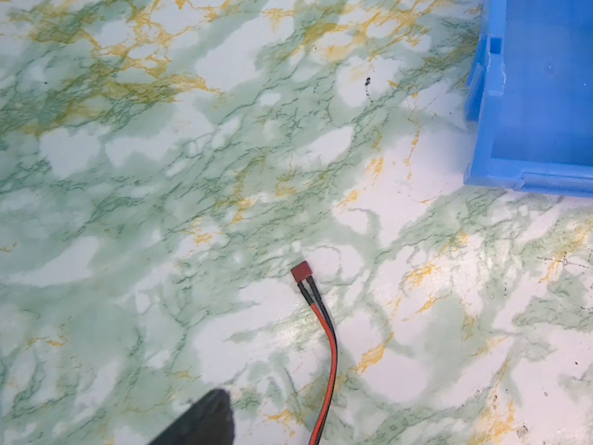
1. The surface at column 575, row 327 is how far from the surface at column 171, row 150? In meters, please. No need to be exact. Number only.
0.36
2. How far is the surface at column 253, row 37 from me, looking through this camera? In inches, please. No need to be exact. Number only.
15
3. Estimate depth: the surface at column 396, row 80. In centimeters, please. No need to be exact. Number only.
35
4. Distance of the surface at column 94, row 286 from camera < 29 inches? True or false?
true
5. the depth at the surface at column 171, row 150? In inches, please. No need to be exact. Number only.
15
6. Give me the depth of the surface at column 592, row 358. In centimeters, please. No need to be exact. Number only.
29
